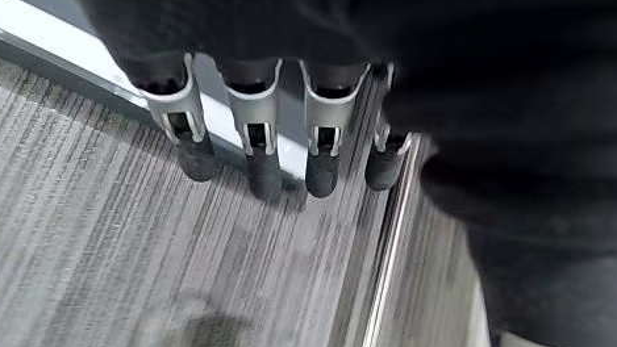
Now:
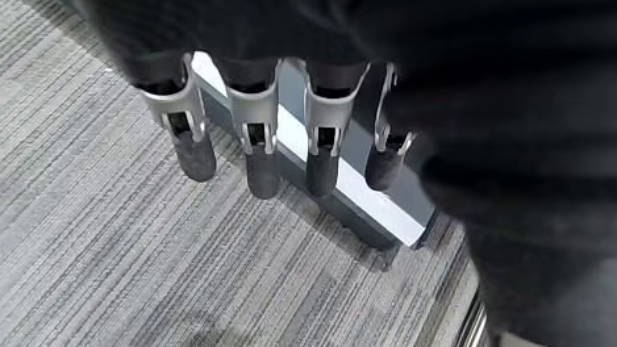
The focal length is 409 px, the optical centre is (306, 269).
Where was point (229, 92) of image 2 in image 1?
on the gripper
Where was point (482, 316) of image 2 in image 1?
[394, 235]
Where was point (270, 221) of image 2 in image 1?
[162, 186]
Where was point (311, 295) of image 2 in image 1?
[226, 254]
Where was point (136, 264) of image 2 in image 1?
[20, 267]
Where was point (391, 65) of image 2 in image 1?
on the gripper
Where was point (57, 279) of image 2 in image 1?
out of view
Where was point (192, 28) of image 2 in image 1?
on the gripper
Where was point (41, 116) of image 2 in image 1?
out of view
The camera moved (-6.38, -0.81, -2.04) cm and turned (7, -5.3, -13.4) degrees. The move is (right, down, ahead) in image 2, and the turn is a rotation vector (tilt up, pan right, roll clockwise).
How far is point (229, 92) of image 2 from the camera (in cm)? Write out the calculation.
Match in image 1: it moves with the camera, so can't triangulate
Depth by eye: about 14.4 cm
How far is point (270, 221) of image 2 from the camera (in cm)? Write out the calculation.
Match in image 1: (162, 186)
Lens distortion: small
Corrected for the turn = (162, 186) rotated by (-7, 5.3, 13.4) degrees = (222, 213)
Parallax in x = 222 - 270 = -48 px
Pixels from centre = 222 - 306 = -84 px
Depth = (focal length * move right - pixels from centre * move ahead) / parallax = (409 * (-6.38) - (-84) * (-2.04)) / (-48) = (-2609.42 - 171.36) / (-48) = -2780.78 / (-48) = 57.9 cm
